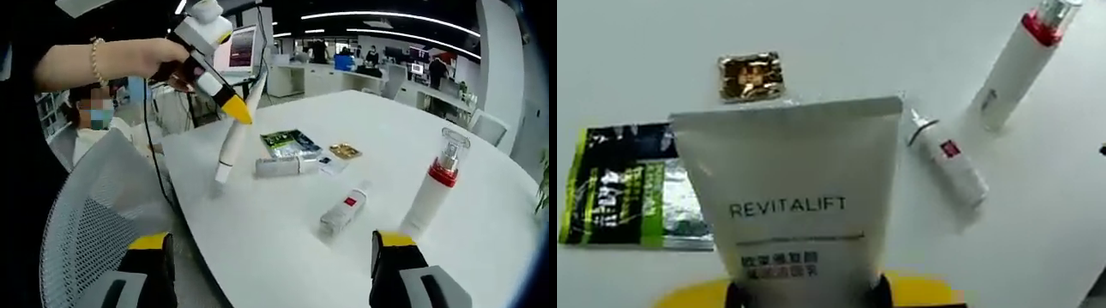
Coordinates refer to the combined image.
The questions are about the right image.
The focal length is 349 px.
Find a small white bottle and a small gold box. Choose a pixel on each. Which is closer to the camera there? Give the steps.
Small white bottle: pixel (946, 162), depth ≈ 27.3 cm
Small gold box: pixel (750, 74), depth ≈ 35.3 cm
Comparison: 27.3 < 35.3
Closer: small white bottle
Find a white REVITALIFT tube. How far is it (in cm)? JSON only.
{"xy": [796, 218], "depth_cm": 8.7}
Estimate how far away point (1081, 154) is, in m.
0.326
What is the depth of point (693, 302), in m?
0.089
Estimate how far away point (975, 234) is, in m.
0.263
